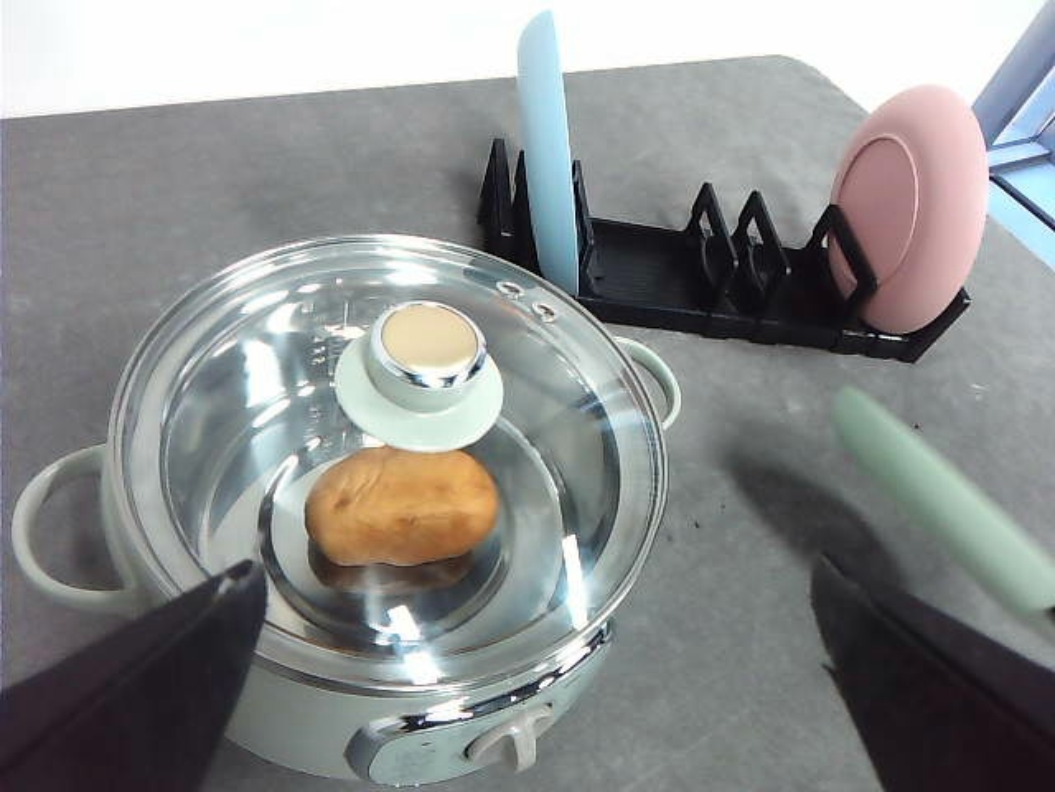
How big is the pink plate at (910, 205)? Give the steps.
True size ≈ 17.6 cm
Edges: (891, 100), (941, 312)
Size in pixels = √((941 − 891)² + (312 − 100)²) = 218 px
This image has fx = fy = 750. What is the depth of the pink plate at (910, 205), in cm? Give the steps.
Depth = focal length × true size / size in pixels = 750 × 17.6 / 218 = 60.6 cm
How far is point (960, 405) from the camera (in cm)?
67.0
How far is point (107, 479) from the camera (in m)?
0.294
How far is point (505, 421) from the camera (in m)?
0.458
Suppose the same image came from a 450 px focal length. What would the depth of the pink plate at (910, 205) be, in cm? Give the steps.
Depth = focal length × true size / size in pixels = 450 × 17.6 / 218 = 36.3 cm
